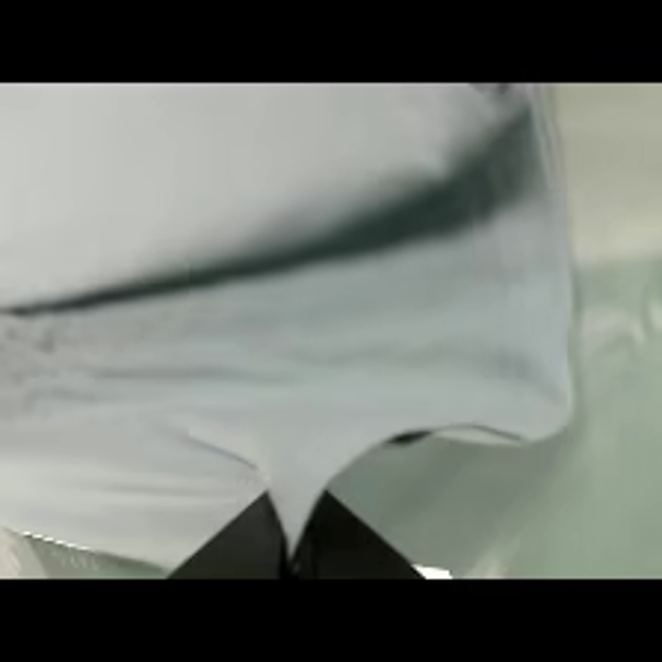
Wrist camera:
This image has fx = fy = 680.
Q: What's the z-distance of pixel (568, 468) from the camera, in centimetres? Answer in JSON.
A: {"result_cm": 23.9}
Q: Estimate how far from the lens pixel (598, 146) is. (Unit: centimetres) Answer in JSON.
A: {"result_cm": 19.5}
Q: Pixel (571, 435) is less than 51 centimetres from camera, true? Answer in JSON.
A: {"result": true}
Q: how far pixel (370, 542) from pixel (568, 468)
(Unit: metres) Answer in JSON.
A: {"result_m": 0.121}
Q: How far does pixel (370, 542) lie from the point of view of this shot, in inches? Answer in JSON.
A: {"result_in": 5.9}
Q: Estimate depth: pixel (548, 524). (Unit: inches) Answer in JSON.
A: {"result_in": 9.9}
